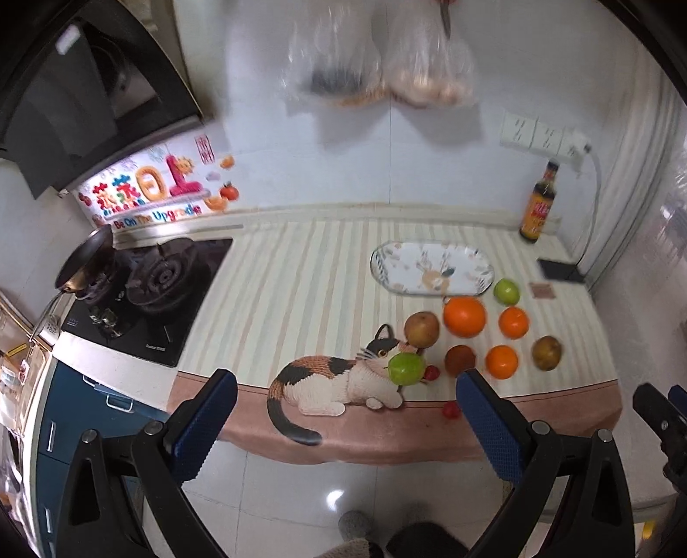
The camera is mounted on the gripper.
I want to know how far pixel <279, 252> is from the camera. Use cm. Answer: 66.8 cm from the camera.
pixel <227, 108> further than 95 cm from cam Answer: No
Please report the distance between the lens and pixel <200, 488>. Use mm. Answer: It's about 841 mm away.
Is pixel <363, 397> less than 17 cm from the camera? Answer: No
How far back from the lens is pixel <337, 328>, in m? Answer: The depth is 0.509 m.
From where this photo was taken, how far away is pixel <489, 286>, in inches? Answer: That's 20.0 in.
